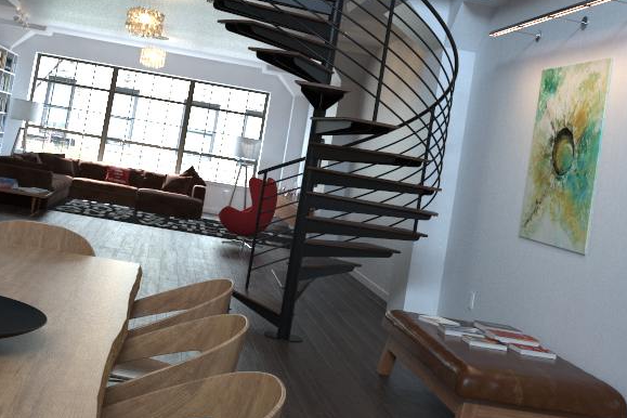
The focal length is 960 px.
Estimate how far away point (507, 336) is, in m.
5.910
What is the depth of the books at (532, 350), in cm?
560.2
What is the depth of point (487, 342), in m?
5.590
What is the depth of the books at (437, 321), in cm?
617.9
